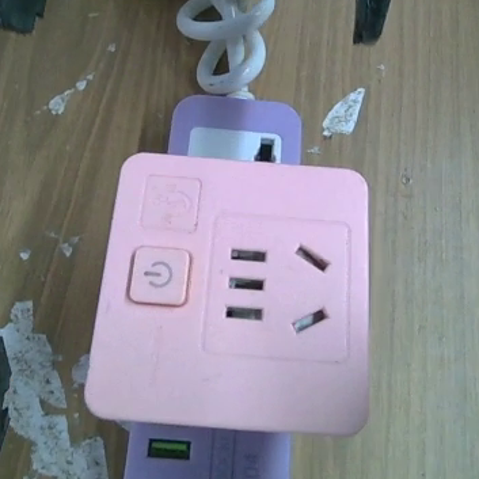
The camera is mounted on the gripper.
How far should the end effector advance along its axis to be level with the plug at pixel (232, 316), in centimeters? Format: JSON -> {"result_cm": 2.1}
